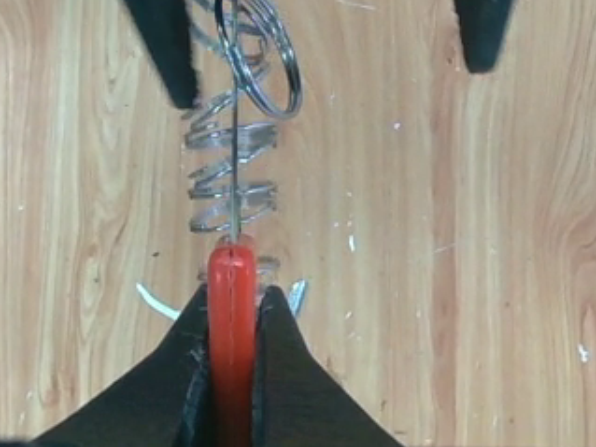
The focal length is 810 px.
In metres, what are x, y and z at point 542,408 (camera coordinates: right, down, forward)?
(0.138, 0.104, 0.463)

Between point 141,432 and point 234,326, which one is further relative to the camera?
point 234,326

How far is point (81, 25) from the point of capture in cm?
40.7

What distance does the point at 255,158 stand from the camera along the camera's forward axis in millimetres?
428

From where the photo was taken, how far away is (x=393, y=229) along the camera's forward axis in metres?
0.445

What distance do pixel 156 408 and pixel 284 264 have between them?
0.341 meters

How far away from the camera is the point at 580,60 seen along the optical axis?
1.574 feet

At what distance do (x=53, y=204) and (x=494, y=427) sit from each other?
10.54 inches

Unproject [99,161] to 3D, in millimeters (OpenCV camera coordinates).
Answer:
(-101, -32, 406)

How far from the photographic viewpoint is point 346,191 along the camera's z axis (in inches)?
17.28

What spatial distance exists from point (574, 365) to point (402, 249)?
0.406 feet

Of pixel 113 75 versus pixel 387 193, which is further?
pixel 387 193

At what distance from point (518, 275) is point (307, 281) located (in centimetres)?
12.5

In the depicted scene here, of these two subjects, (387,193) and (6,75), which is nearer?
(6,75)

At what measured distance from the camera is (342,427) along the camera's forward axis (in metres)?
0.084

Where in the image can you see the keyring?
(292, 70)

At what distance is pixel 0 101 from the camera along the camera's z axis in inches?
15.55

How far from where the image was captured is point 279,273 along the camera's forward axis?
0.427 meters
